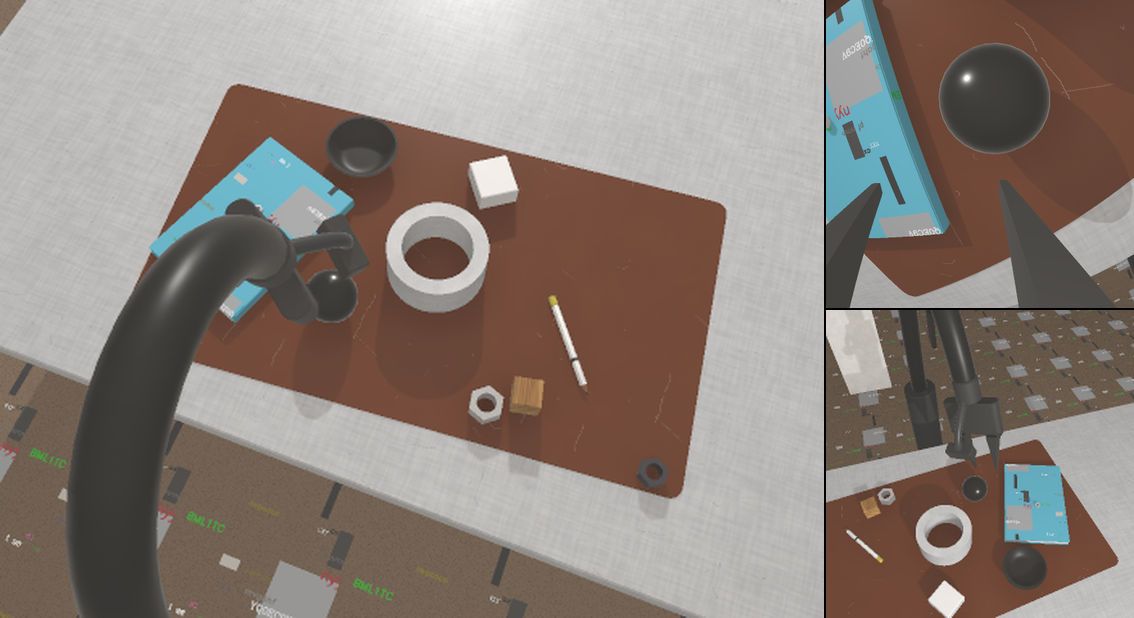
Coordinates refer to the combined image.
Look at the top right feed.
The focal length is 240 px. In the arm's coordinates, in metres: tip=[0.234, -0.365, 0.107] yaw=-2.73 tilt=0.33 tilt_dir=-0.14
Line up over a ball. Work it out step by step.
Ball: pixel (994, 98)
Spot straight below the gripper: (979, 140)
Offset right in the picture ≈ 0.019 m
Offset up in the picture ≈ 0.032 m
Picture right, in the arm's axes = (cos(yaw), sin(yaw)) = (cos(-2.73), sin(-2.73)) = (-0.916, -0.400)
Picture up, in the arm's axes = (-sin(yaw), cos(yaw)) = (0.400, -0.916)
Move = offset right × picture right + offset up × picture up = 0.019 × (-0.916, -0.400) + 0.032 × (0.400, -0.916) = (-0.005, -0.037) m
Target = tip + move = (0.234, -0.365) + (-0.005, -0.037) = (0.229, -0.402) m
Length of the move = √((-0.005)² + (-0.037)²) = 0.037 m
Lined up already (within 0.02 m)? 0.037 ≥ 0.02, so no
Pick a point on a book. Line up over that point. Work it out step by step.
Book: pixel (860, 126)
Spot straight below the gripper: (979, 140)
Offset right in the picture ≈ -0.088 m
Offset up in the picture ≈ 0.012 m
Picture right, in the arm's axes = (cos(yaw), sin(yaw)) = (cos(-2.73), sin(-2.73)) = (-0.916, -0.400)
Picture up, in the arm's axes = (-sin(yaw), cos(yaw)) = (0.400, -0.916)
Move = offset right × picture right + offset up × picture up = -0.088 × (-0.916, -0.400) + 0.012 × (0.400, -0.916) = (0.085, 0.024) m
Target = tip + move = (0.234, -0.365) + (0.085, 0.024) = (0.319, -0.341) m
Length of the move = √(0.085² + 0.024²) = 0.088 m
Lined up already (within 0.02 m)? 0.088 ≥ 0.02, so no
